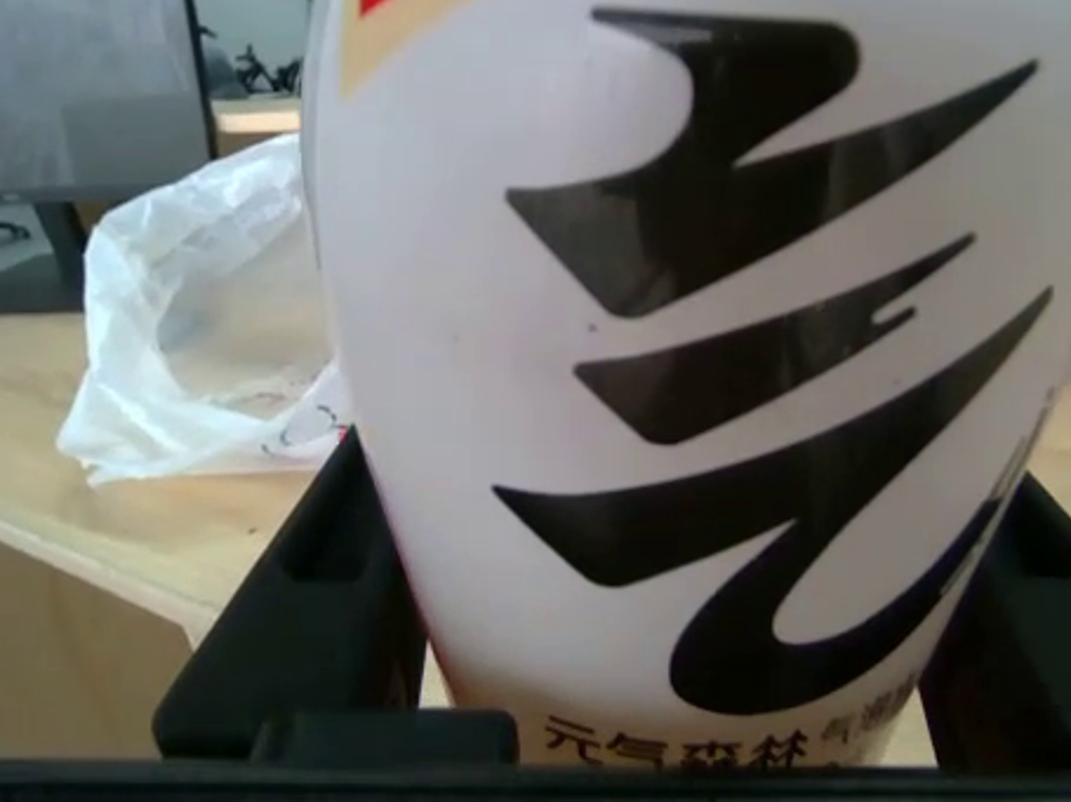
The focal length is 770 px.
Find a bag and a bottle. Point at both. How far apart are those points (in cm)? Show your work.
Bag: pixel (203, 321), depth ~ 65.8 cm
Bottle: pixel (709, 299), depth ~ 5.6 cm
Offset across the image ~ 35.4 cm
Depth offset = 65.8 - 5.6 = 60.2 cm
Straight-line distance = sqrt(offset across the image**2 + depth offset**2) = sqrt(35.4**2 + 60.2**2) = 69.8 cm
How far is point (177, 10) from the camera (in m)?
0.78
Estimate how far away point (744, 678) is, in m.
0.07
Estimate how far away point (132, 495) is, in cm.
47.9
